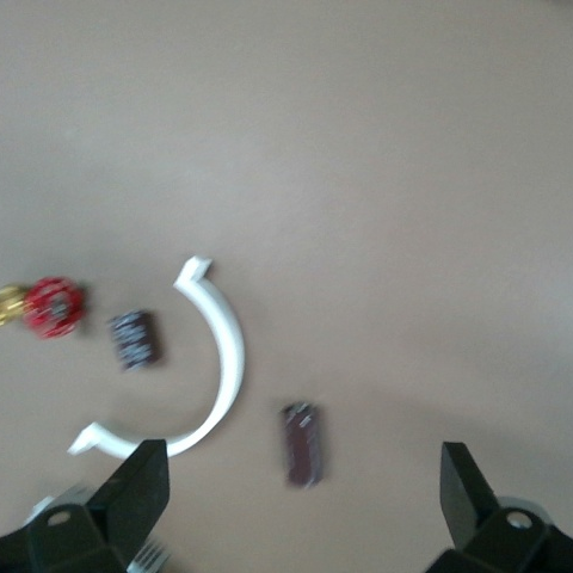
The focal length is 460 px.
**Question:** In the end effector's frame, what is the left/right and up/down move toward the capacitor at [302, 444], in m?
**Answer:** 0.015 to the left / 0.080 down

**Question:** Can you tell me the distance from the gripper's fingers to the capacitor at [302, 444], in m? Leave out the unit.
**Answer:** 0.220

